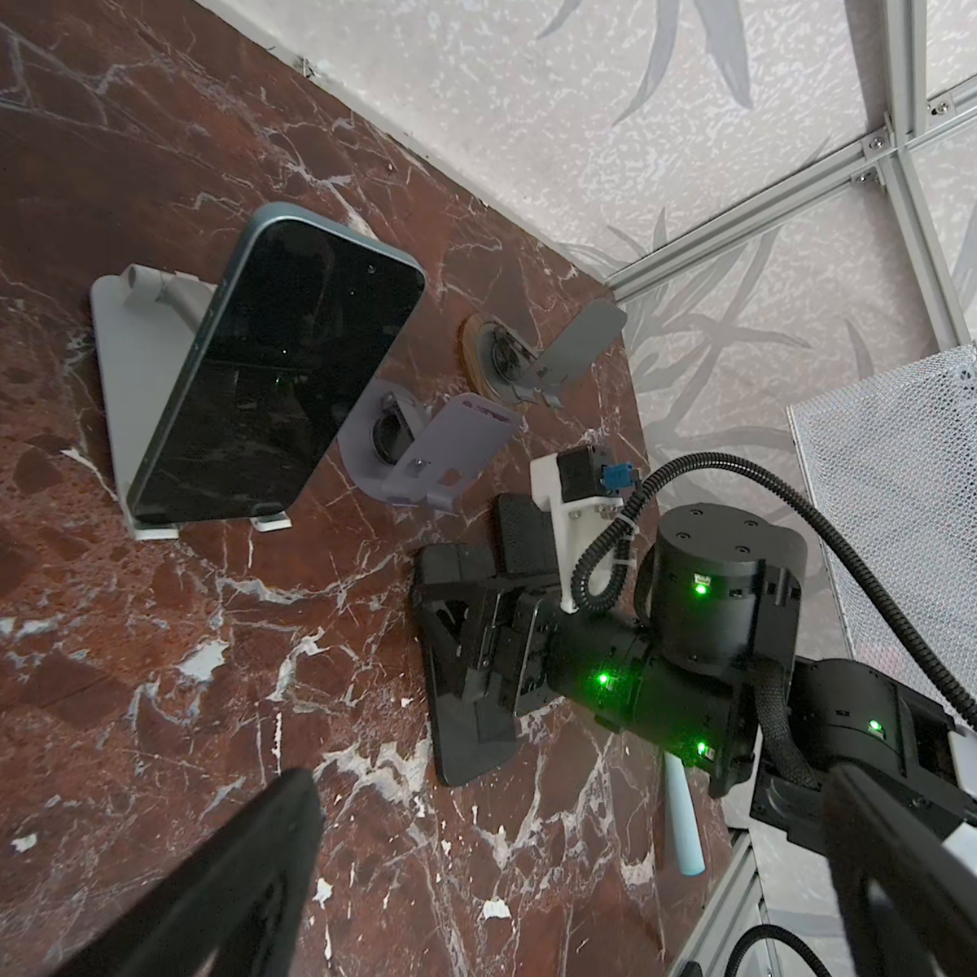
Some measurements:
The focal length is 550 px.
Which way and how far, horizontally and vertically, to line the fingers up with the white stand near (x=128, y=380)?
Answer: 7.9 inches to the left, 0.6 inches up
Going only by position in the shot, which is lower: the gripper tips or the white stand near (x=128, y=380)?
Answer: the gripper tips
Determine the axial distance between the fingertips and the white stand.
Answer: 7.4 inches
